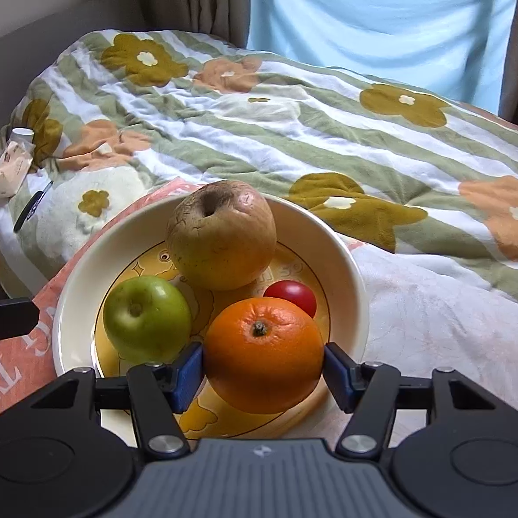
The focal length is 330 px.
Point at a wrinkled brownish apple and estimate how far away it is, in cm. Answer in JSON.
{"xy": [222, 234], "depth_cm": 18.4}
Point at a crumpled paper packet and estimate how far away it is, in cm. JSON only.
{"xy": [12, 168], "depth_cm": 63.9}
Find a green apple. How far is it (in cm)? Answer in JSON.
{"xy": [147, 320], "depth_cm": 16.6}
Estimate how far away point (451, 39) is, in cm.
88.1
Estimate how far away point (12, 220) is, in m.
0.61
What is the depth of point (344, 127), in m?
0.72
